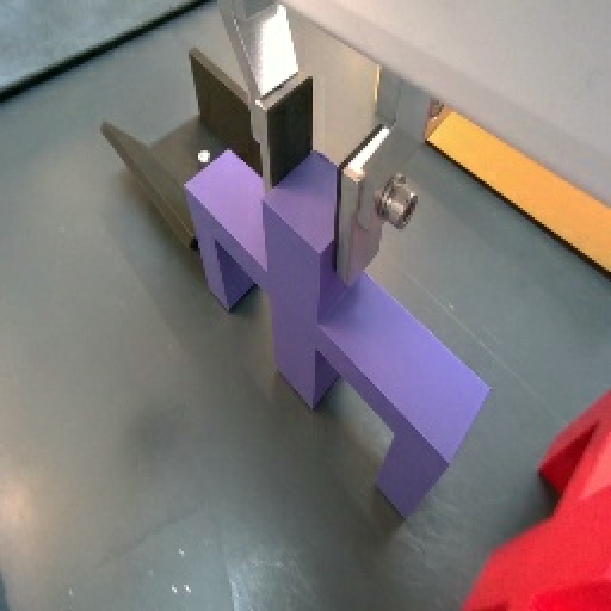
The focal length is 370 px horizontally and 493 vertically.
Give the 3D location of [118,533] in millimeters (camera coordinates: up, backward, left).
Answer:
(-85, -184, 90)

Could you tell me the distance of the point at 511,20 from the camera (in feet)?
0.191

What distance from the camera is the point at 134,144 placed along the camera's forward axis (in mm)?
284

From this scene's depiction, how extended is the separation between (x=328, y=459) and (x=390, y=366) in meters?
0.069

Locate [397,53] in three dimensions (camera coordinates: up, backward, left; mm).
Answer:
(38, -75, -20)

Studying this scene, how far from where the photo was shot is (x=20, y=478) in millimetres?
196

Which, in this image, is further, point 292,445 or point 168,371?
point 168,371

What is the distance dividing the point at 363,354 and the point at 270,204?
0.058m

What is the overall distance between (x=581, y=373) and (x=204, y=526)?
22.4 cm

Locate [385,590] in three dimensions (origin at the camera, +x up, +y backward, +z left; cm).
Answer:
(-10.0, -17.2, -4.0)

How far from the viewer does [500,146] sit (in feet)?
0.879

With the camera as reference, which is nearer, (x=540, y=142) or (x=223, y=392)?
(x=540, y=142)

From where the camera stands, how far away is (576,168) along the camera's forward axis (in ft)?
0.201

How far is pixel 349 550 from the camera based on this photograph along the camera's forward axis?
0.590ft

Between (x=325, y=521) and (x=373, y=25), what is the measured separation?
166mm

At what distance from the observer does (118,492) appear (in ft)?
0.631

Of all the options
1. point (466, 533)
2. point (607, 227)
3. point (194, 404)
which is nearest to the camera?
point (466, 533)

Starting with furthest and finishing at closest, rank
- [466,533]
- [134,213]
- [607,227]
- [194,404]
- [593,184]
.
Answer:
[134,213] > [607,227] > [194,404] > [466,533] > [593,184]

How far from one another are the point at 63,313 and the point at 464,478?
254mm

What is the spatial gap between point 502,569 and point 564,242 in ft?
0.634

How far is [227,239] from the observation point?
18.6 cm

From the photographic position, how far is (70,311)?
24.3 centimetres
